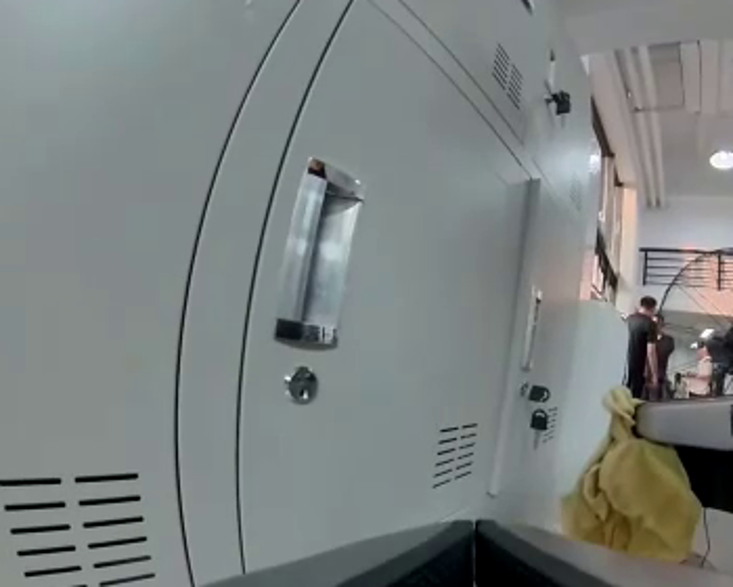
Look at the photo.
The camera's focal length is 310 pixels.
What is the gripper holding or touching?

The gripper doesn't appear to be holding anything.

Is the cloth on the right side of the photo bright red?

No, the cloth on the right is yellow.

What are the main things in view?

Lockers, keys, a cloth, people, a railing

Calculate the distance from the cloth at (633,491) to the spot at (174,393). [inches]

9.8

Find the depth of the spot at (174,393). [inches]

5.7

